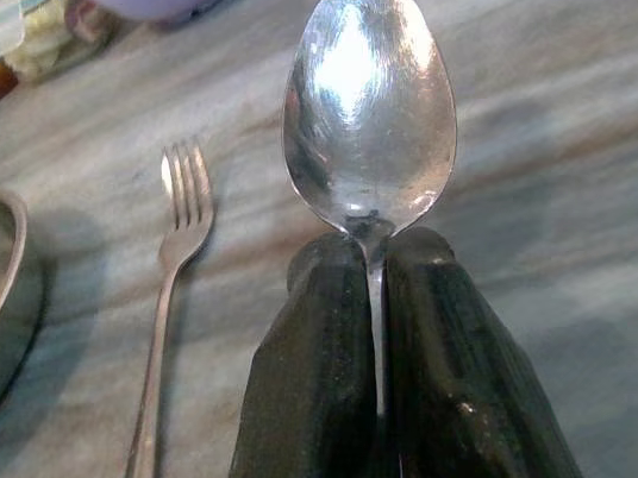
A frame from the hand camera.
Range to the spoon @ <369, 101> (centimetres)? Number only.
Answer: 11.2
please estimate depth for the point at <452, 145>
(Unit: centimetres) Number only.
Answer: 11.6
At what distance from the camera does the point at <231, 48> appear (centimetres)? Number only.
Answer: 29.2
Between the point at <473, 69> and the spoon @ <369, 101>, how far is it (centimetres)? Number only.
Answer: 9.8
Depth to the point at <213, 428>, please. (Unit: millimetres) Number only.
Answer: 146
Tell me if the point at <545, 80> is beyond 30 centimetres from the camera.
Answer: no
